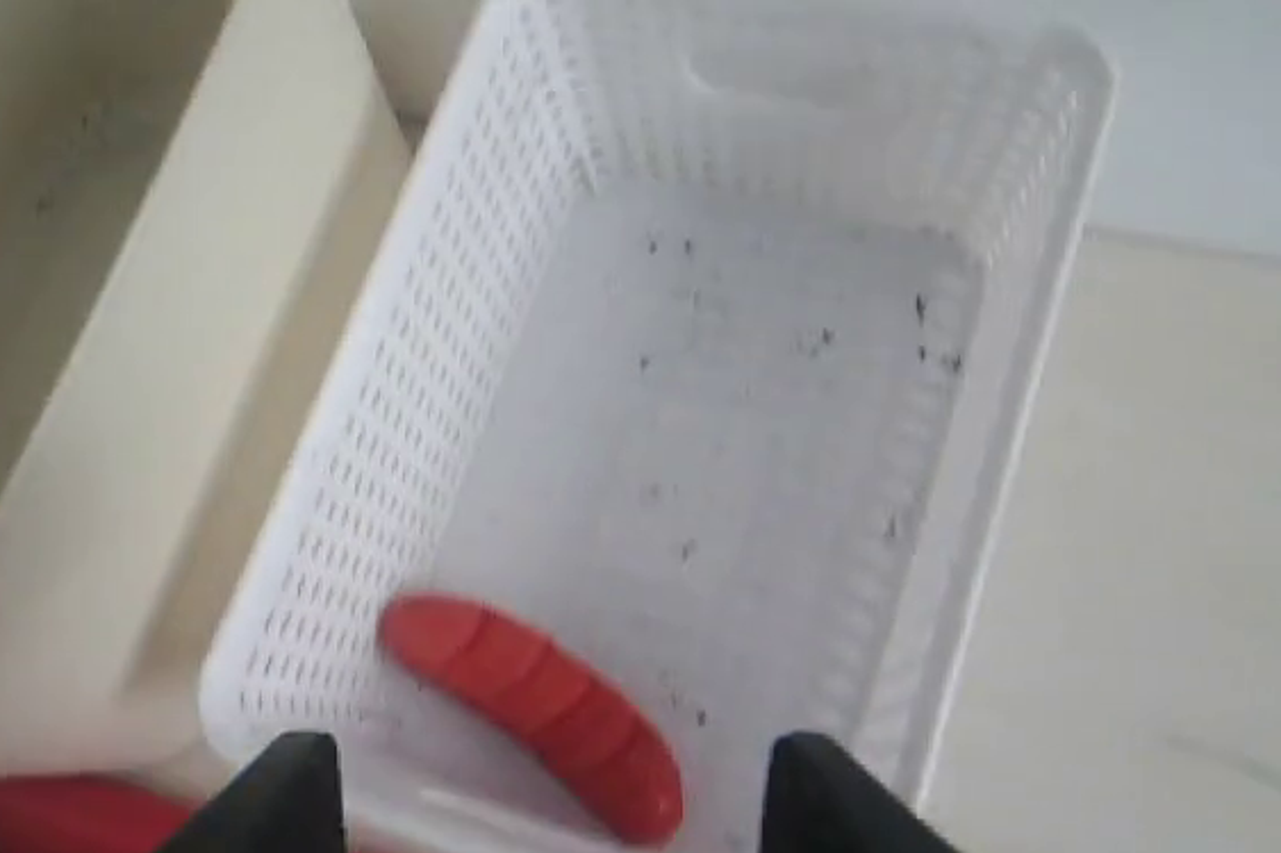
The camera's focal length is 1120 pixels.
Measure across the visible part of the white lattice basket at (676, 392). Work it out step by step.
True size ≈ 14.2 cm
Edges: (356, 318), (988, 531)
Size in pixels = √((988 − 356)² + (531 − 318)²) = 667 px
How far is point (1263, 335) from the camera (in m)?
0.30
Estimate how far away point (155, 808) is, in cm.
31.3
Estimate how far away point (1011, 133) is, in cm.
26.8
